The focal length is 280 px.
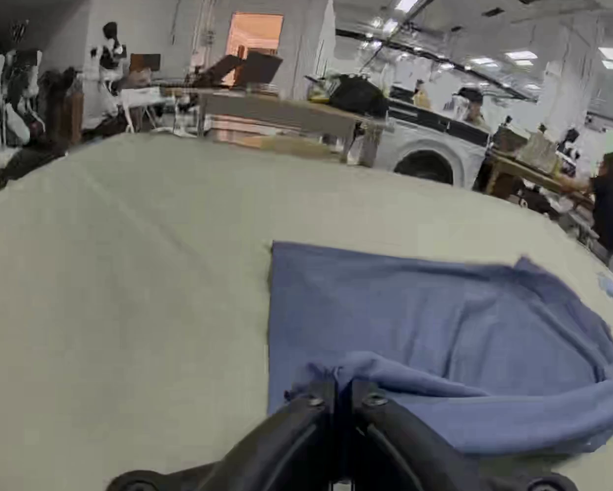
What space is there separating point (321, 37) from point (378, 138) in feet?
17.972

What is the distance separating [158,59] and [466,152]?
17.637ft

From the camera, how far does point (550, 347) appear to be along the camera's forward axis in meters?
0.294

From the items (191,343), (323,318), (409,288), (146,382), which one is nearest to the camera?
(146,382)

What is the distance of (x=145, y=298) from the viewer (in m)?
0.280

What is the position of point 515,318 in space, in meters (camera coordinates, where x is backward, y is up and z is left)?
(-0.342, -0.113, -0.322)

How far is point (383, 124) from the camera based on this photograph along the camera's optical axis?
3.526ft

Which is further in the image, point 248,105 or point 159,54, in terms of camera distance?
point 159,54

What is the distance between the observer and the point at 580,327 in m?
0.324

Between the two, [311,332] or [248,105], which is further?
[248,105]

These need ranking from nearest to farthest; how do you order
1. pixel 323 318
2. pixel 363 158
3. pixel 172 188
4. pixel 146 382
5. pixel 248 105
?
pixel 146 382 < pixel 323 318 < pixel 172 188 < pixel 248 105 < pixel 363 158

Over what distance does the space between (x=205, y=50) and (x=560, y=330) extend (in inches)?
260.89

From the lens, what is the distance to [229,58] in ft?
3.210

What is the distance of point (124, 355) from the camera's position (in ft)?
0.704

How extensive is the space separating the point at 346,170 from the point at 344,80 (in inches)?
23.85

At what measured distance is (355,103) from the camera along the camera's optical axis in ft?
3.757

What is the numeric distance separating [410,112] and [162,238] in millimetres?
1256

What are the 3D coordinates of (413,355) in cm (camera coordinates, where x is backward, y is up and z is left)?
(-27.0, -11.9, -11.3)

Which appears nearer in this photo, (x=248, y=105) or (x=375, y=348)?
(x=375, y=348)

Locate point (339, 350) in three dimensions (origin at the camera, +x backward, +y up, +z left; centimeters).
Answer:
(-26.6, -10.5, -3.2)

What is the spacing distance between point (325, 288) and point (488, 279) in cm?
30.2

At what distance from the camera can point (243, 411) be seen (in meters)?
0.198

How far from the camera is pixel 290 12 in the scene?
4483mm
